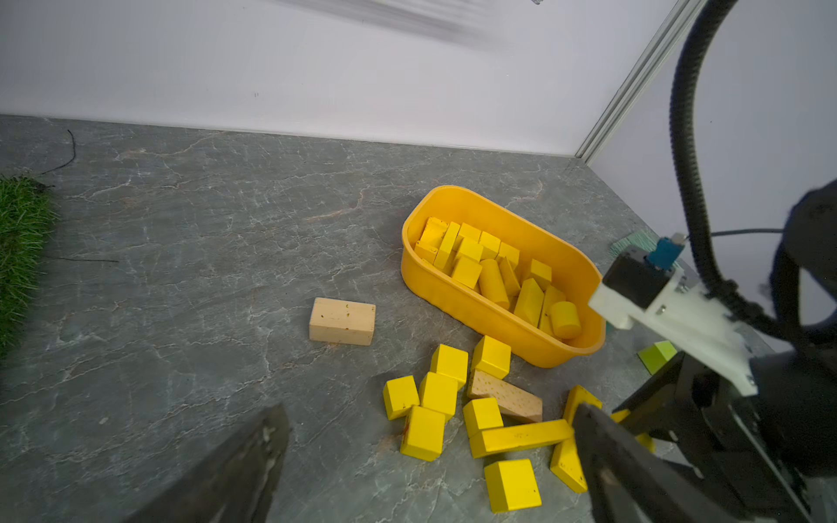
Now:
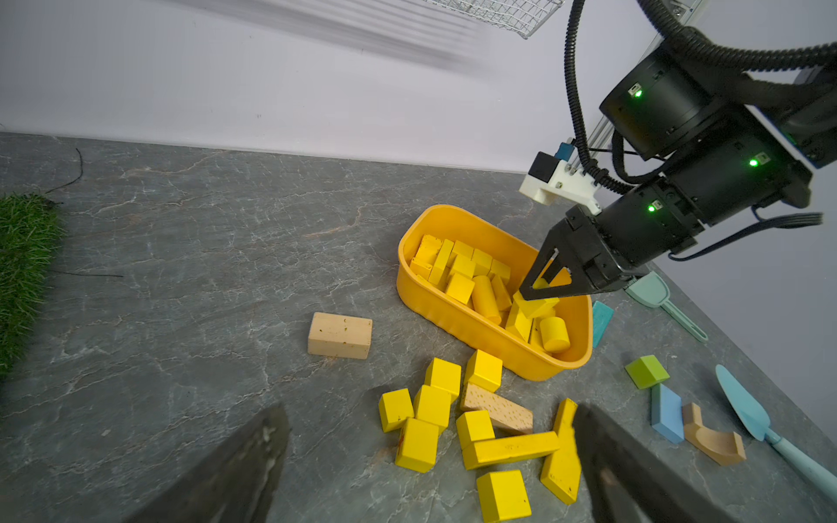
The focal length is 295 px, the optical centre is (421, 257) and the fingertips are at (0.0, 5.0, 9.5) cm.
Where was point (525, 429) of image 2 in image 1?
[535, 417]
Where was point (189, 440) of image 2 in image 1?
[189, 429]
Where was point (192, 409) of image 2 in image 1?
[192, 396]
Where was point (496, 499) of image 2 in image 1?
[505, 488]
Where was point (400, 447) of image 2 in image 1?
[405, 435]
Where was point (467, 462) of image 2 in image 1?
[475, 450]
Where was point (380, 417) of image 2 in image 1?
[385, 405]
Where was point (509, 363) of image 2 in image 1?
[518, 349]
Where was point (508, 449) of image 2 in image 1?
[517, 438]
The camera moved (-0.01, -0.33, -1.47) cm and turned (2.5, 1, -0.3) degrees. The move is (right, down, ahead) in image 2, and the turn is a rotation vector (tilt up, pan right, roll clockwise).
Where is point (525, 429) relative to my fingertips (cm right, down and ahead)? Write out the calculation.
Same point in image 1: (535, 417)
Lens distortion: small
With the camera's turn undone = (535, 417) rotated by (-2.5, -1, 0.3) degrees = (531, 434)
Disparity in x = 531 - 525 = 6 px, too small to triangulate
Depth by eye: about 29.9 cm
Right of the camera: about 10.6 cm
Down from the camera: about 16.4 cm
From the fingertips = (right, down, depth) - fingertips = (10.6, 16.4, 29.9) - (0.0, 5.0, 9.5) = (10.6, 11.4, 20.4) cm
Between the fingers? no
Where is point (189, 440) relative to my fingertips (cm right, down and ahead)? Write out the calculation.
Same point in image 1: (189, 429)
Lens distortion: small
With the camera's turn undone = (189, 429) rotated by (-2.5, -1, 0.3) degrees = (173, 448)
Disparity in x = 173 - 189 = -16 px
Pixels from centre = 173 - 421 = -248 px
Depth = (focal length * move right - pixels from centre * move ahead) / disparity = (295 * (-0.01) - (-248) * (-1.47)) / (-16) = (-2.95 - 364.56) / (-16) = -367.51 / (-16) = 23.0 cm
Right of the camera: about -18.3 cm
Down from the camera: about 13.5 cm
From the fingertips = (right, down, depth) - fingertips = (-18.3, 13.5, 23.0) - (0.0, 5.0, 9.5) = (-18.3, 8.5, 13.5) cm
Between the fingers? no
